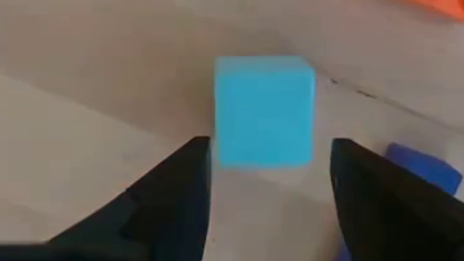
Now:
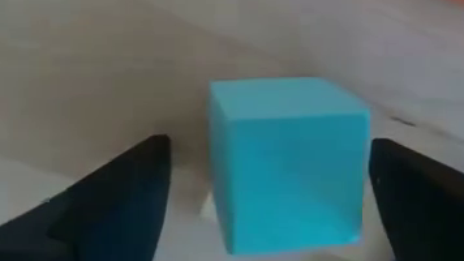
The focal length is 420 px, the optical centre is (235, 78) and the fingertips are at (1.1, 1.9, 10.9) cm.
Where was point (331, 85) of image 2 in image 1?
[301, 59]
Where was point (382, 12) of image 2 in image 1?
[340, 9]
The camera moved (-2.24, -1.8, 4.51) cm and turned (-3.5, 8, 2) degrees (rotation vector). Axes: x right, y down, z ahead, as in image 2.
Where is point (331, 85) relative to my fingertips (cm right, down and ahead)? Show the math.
Match in image 1: (301, 59)
Lens distortion: small
Without the rotation = (301, 59) rotated by (3.5, -8, -2) degrees = (241, 32)
Disparity in x = 241 - 331 = -90 px
Pixels from centre = 241 - 235 = 6 px
Depth = (focal length * move right - pixels from centre * move ahead) / disparity = (420 * (-2.24) - 6 * 4.51) / (-90) = (-940.8 - 27.06) / (-90) = -967.86 / (-90) = 10.8 cm
Right of the camera = (x - centre x) * depth / focal length = (331 - 235) * 10.8 / 420 = 2.5 cm
Down from the camera = (y - centre y) * depth / focal length = (85 - 78) * 10.8 / 420 = 0.2 cm
From the fingertips = (right, down, depth) - fingertips = (2.5, 0.2, 10.8) - (1.1, 1.9, 10.9) = (1.4, -1.7, -0.1) cm
Would the fingertips close on that exact spot? maybe
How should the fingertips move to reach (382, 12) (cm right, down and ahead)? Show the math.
Match in image 1: (340, 9)
Lens distortion: small
Without the rotation = (340, 9) rotated by (3.5, -8, -2) degrees = (277, -18)
Disparity in x = 277 - 382 = -105 px
Pixels from centre = 277 - 235 = 42 px
Depth = (focal length * move right - pixels from centre * move ahead) / disparity = (420 * (-2.24) - 42 * 4.51) / (-105) = (-940.8 - 189.42) / (-105) = -1130.22 / (-105) = 10.8 cm
Right of the camera = (x - centre x) * depth / focal length = (382 - 235) * 10.8 / 420 = 3.8 cm
Down from the camera = (y - centre y) * depth / focal length = (12 - 78) * 10.8 / 420 = -1.7 cm
From the fingertips = (right, down, depth) - fingertips = (3.8, -1.7, 10.8) - (1.1, 1.9, 10.9) = (2.7, -3.6, -0.1) cm
Would the fingertips close on that exact spot? no
